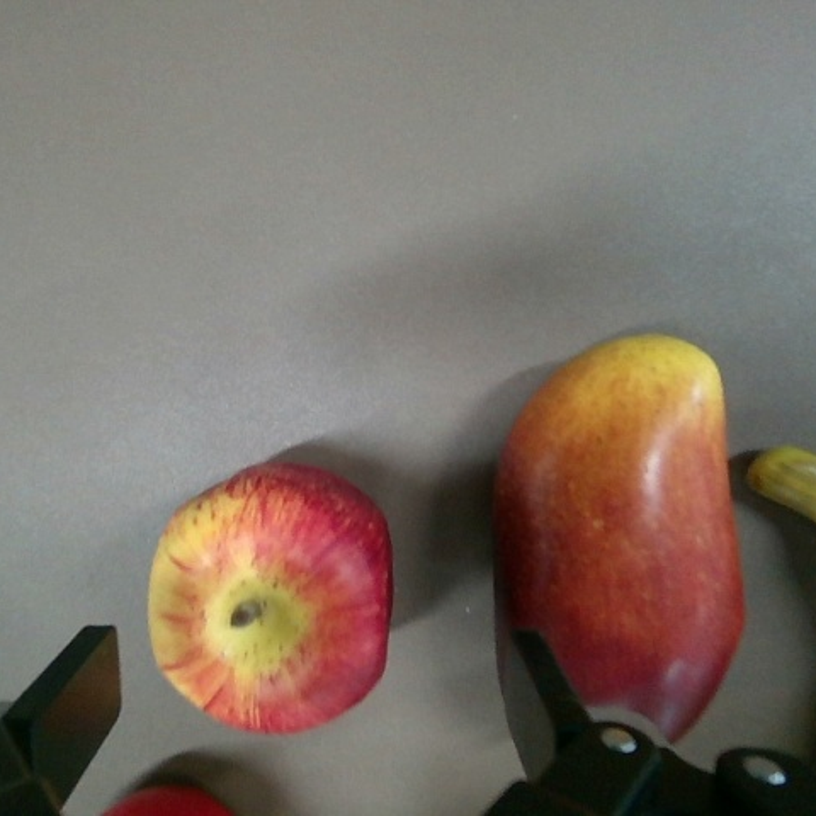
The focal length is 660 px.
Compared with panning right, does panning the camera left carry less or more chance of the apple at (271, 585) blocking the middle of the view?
More.
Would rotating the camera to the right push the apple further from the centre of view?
Yes.
